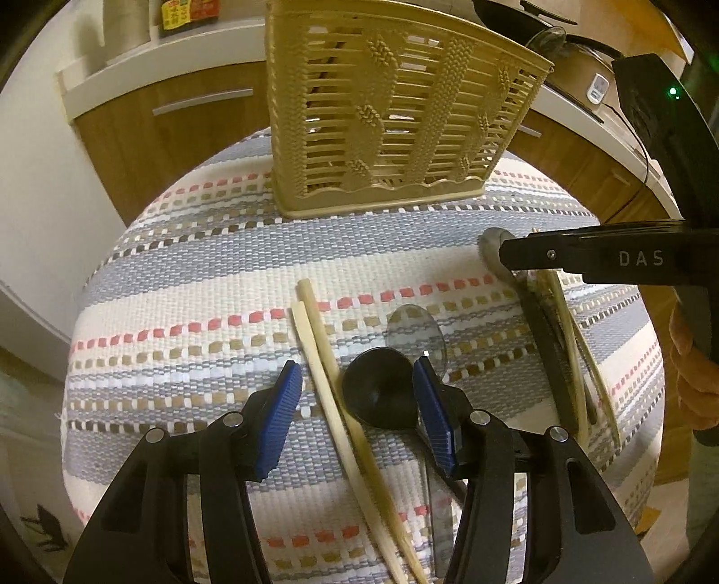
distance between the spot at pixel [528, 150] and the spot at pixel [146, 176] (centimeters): 68
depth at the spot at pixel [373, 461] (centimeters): 12
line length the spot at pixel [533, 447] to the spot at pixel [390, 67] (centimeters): 17
